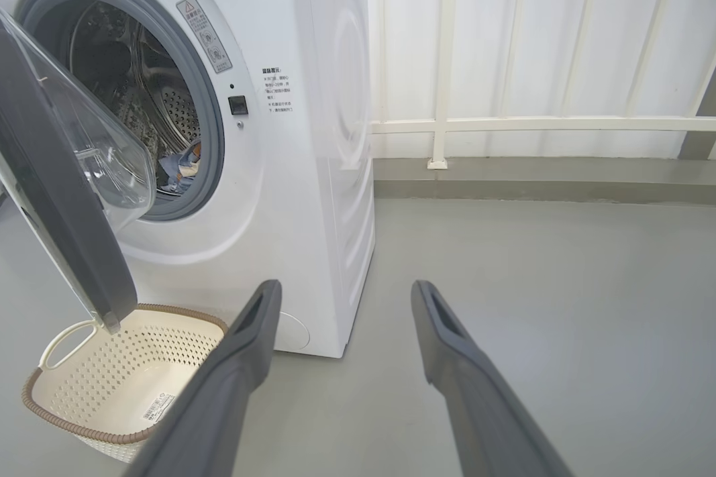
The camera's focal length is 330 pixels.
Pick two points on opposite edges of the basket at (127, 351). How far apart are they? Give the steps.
Real size ≈ 22.7 cm
Edges: (69, 431), (161, 306)
Size in the image = sqrt((161 - 69)^2 + (431 - 306)^2) = 155 px
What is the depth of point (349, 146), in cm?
52.1
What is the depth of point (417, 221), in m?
1.01
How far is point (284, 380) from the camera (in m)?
0.56
